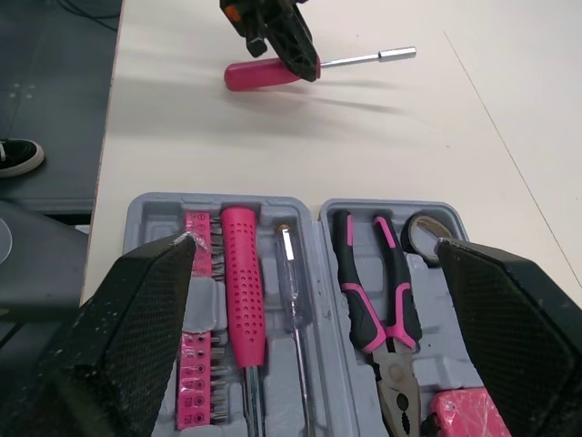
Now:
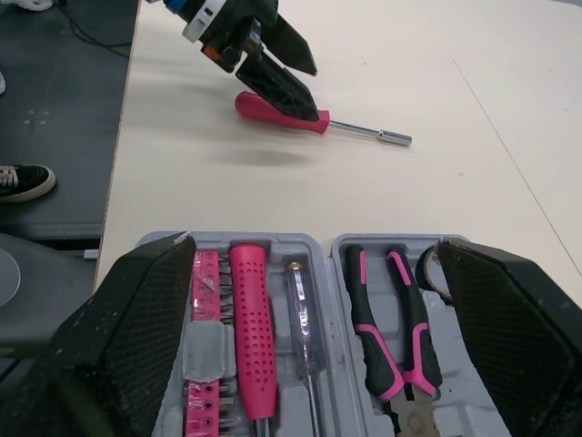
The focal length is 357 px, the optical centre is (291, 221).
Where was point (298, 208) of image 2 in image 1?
[288, 175]
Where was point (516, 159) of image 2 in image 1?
[503, 133]
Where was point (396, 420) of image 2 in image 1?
[378, 369]
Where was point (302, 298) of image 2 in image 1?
[291, 258]
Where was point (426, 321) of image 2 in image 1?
[408, 282]
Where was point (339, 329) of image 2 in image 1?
[326, 287]
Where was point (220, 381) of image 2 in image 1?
[211, 332]
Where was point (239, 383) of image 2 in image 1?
[230, 335]
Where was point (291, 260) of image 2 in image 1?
[280, 222]
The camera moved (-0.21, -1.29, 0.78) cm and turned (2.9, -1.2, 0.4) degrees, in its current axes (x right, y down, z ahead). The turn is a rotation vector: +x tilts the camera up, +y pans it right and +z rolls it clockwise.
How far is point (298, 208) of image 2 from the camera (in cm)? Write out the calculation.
Match in image 1: (288, 175)
Lens distortion: small
Corrected for the turn = (288, 175) rotated by (-2.9, 1.2, -0.4) degrees = (295, 193)
Disparity in y = 193 - 208 = -15 px
Pixels from centre = 193 - 221 = -28 px
Depth = (focal length × move down - pixels from centre × move ahead) / disparity = (357 × (-1.29) - (-28) × 0.78) / (-15) = (-460.53 - (-21.84)) / (-15) = -438.69 / (-15) = 29.2 cm
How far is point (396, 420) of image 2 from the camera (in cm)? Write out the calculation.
Match in image 1: (378, 369)
Lens distortion: small
Corrected for the turn = (378, 369) rotated by (-2.9, 1.2, -0.4) degrees = (389, 391)
Disparity in y = 391 - 420 = -29 px
Pixels from centre = 391 - 221 = 170 px
Depth = (focal length × move down - pixels from centre × move ahead) / disparity = (357 × (-1.29) - 170 × 0.78) / (-29) = (-460.53 - 132.6) / (-29) = -593.13 / (-29) = 20.5 cm
